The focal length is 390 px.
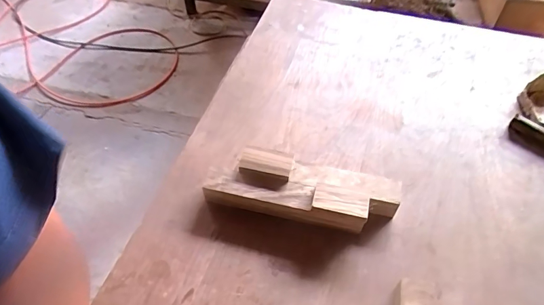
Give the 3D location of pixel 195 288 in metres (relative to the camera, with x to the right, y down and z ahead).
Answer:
(-0.109, 0.194, 0.554)

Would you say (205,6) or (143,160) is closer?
(143,160)

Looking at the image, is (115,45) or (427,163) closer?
(427,163)

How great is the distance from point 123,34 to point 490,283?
6.584 feet

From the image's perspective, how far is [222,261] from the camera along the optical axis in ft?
1.878

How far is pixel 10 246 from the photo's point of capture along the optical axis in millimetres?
220

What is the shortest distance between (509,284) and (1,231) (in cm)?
61.4

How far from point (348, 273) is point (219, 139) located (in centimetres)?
32.4

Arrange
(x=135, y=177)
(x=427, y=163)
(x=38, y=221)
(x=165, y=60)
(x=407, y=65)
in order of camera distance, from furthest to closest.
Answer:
(x=165, y=60)
(x=135, y=177)
(x=407, y=65)
(x=427, y=163)
(x=38, y=221)

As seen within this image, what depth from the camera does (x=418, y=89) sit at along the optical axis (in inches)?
31.68

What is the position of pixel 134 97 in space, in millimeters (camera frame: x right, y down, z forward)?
(-620, -248, 1774)

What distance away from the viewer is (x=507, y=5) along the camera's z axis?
191.3cm

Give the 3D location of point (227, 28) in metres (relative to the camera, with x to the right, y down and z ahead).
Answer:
(-0.235, -0.651, 2.086)

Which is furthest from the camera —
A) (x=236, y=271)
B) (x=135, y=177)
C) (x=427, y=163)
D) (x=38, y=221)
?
(x=135, y=177)

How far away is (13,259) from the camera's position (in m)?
0.222

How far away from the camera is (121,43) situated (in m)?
2.009

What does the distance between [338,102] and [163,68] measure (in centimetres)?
130.7

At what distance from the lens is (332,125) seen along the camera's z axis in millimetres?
730

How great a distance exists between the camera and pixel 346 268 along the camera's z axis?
1.881 feet

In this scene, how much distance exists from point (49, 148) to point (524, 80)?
0.873 meters

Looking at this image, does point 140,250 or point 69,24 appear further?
point 69,24

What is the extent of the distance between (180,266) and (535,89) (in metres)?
0.711

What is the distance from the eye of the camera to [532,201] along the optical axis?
63.6 centimetres
